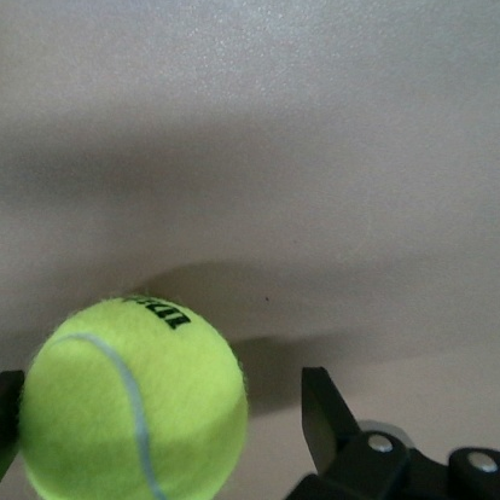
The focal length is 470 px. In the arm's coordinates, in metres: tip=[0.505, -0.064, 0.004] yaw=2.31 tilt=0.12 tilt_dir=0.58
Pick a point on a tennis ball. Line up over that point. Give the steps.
Tennis ball: pixel (133, 412)
Spot straight below the gripper: (164, 382)
Offset right in the image ≈ -0.004 m
Offset up in the image ≈ 0.021 m (measured parallel to the ground, though from here the point appears below the landing spot)
Image right, in the arm's axes = (cos(yaw), sin(yaw)) = (cos(2.31), sin(2.31)) = (-0.674, 0.739)
Image up, in the arm's axes = (-sin(yaw), cos(yaw)) = (-0.739, -0.674)
Move = offset right * image right + offset up * image up = -0.004 * (-0.674, 0.739) + 0.021 * (-0.739, -0.674) = (-0.013, -0.017) m
Goal = tip + move = (0.505, -0.064) + (-0.013, -0.017) = (0.492, -0.081) m
Length of the move = sqrt((-0.013)^2 + (-0.017)^2) = 0.021 m
Lined up already (within 0.02 m)? 0.021 >= 0.02, so no
